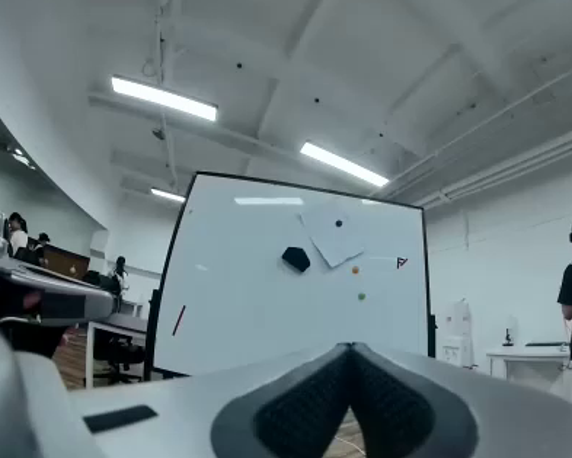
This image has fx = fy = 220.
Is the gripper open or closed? Closed, with fingertips touching
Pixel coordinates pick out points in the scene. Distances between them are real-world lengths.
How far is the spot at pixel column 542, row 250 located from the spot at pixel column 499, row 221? 0.72 metres.
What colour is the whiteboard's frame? The whiteboard's frame is black.
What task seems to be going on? The gripper is facing a whiteboard, perhaps to do something with the items on it, but the exact task isn't clear.
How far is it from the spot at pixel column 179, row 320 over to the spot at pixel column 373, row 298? 0.82 metres.
